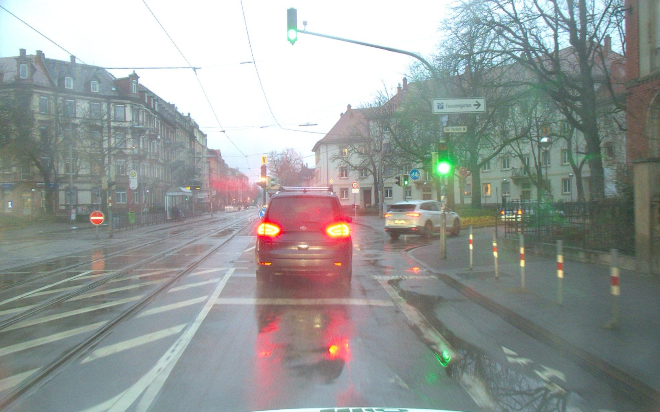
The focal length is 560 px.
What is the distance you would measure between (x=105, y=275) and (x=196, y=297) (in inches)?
753

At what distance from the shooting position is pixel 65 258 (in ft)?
83.7

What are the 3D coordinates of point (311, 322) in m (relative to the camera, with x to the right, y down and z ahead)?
(-0.40, 1.95, 9.44)

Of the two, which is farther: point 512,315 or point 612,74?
point 612,74

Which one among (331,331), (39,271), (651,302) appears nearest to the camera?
(651,302)

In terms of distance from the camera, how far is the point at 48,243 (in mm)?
25254

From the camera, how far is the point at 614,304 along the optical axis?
25.2 feet

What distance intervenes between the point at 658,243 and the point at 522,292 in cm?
312

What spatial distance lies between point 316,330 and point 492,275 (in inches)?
149

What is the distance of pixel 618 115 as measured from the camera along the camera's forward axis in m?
11.6

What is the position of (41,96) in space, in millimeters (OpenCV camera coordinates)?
(-36870, -12758, 69670)

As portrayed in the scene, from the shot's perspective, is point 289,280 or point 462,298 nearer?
point 462,298

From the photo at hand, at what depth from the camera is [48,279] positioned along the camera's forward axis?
2510 cm

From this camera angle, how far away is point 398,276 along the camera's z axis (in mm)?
11974

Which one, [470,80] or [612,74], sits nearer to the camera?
[470,80]

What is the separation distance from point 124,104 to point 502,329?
257 feet

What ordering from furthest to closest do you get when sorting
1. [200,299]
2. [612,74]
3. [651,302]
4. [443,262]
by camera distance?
1. [612,74]
2. [443,262]
3. [200,299]
4. [651,302]

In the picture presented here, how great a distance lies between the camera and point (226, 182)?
26861 millimetres

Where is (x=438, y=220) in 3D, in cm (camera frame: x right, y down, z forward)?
(453, 74, 2437)

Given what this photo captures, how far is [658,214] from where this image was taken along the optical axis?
400 inches

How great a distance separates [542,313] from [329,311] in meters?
2.95

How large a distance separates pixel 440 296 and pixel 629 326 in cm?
346

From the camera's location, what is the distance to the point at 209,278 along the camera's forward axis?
1124 centimetres
